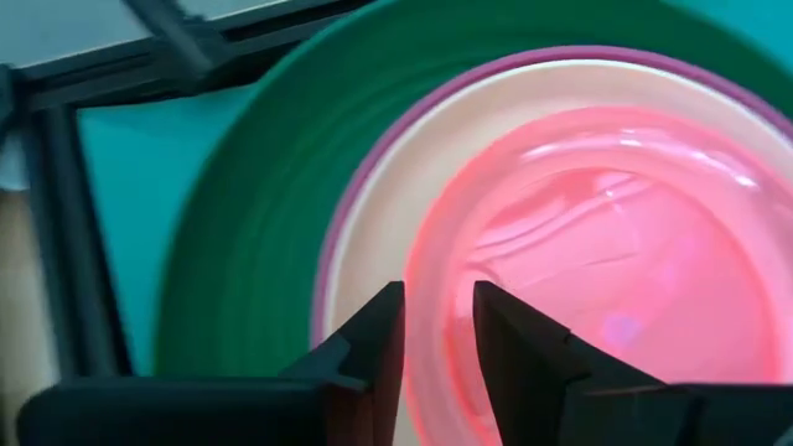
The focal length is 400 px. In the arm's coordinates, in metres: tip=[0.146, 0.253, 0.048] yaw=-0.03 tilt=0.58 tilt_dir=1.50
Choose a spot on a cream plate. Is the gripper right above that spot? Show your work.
Cream plate: pixel (383, 209)
Going straight down, the gripper lands at: (426, 302)
Offset right in the picture ~ -0.016 m
Offset up in the picture ~ 0.033 m
Picture right, in the arm's axes = (cos(yaw), sin(yaw)) = (cos(-0.03), sin(-0.03)) = (1.000, -0.030)
Picture up, in the arm's axes = (-sin(yaw), cos(yaw)) = (0.030, 1.000)
Move = offset right * picture right + offset up * picture up = -0.016 * (1.000, -0.030) + 0.033 * (0.030, 1.000) = (-0.015, 0.033) m
New position = tip + move = (0.146, 0.253) + (-0.015, 0.033) = (0.131, 0.286) m
Distance to move = sqrt((-0.015)**2 + 0.033**2) = 0.036 m
Lined up (within 0.02 m)? 0.036 >= 0.02, so no
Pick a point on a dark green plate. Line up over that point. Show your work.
Dark green plate: pixel (249, 209)
Going straight down, the gripper lands at: (426, 302)
Offset right in the picture ~ -0.067 m
Offset up in the picture ~ 0.035 m
Picture right, in the arm's axes = (cos(yaw), sin(yaw)) = (cos(-0.03), sin(-0.03)) = (1.000, -0.030)
Picture up, in the arm's axes = (-sin(yaw), cos(yaw)) = (0.030, 1.000)
Move = offset right * picture right + offset up * picture up = -0.067 * (1.000, -0.030) + 0.035 * (0.030, 1.000) = (-0.066, 0.037) m
New position = tip + move = (0.146, 0.253) + (-0.066, 0.037) = (0.080, 0.290) m
Distance to move = sqrt((-0.066)**2 + 0.037**2) = 0.076 m
Lined up before moving (within 0.02 m)? 0.076 >= 0.02, so no
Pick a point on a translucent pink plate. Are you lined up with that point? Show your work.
Translucent pink plate: pixel (620, 273)
Going straight down, the gripper lands at: (426, 302)
Offset right in the picture ~ 0.071 m
Offset up in the picture ~ 0.010 m
Picture right, in the arm's axes = (cos(yaw), sin(yaw)) = (cos(-0.03), sin(-0.03)) = (1.000, -0.030)
Picture up, in the arm's axes = (-sin(yaw), cos(yaw)) = (0.030, 1.000)
Move = offset right * picture right + offset up * picture up = 0.071 * (1.000, -0.030) + 0.010 * (0.030, 1.000) = (0.071, 0.008) m
New position = tip + move = (0.146, 0.253) + (0.071, 0.008) = (0.217, 0.261) m
Distance to move = sqrt(0.071**2 + 0.008**2) = 0.071 m
Lined up (within 0.02 m)? 0.071 >= 0.02, so no
